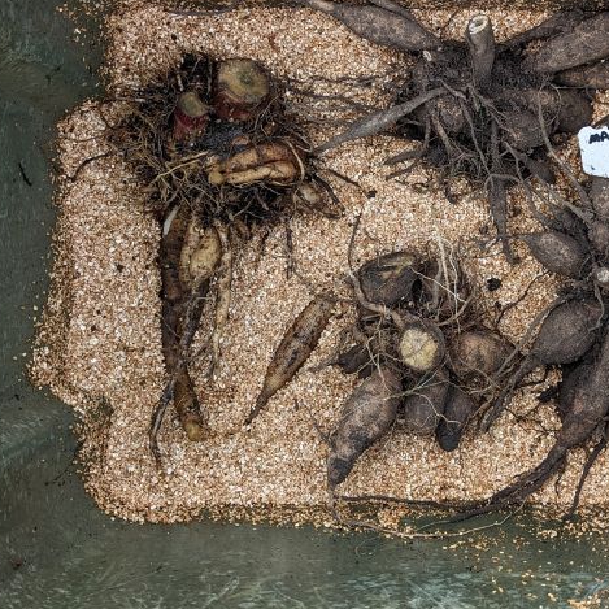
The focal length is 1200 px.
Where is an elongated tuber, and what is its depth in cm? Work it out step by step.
Location: (295, 349)
Opposite edges: (247, 422), (329, 296)
Apparent size = √((329 - 247)² + (422 - 296)²) = 150 px
Physical size ≈ 8.2 cm
Distance = focal length × physical size / apparent size = 1200 × 8.2 / 150 = 65.6 cm
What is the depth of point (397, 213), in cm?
65.8
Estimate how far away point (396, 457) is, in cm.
63.7
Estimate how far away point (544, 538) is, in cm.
61.4
